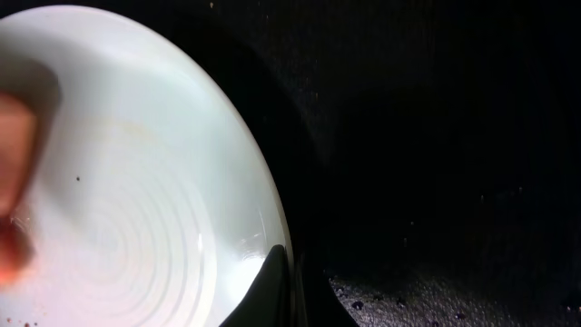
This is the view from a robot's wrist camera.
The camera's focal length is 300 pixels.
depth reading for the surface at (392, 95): 9.4 centimeters
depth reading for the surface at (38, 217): 13.1 centimeters
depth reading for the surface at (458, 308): 9.2 centimeters
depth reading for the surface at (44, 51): 11.7 centimeters
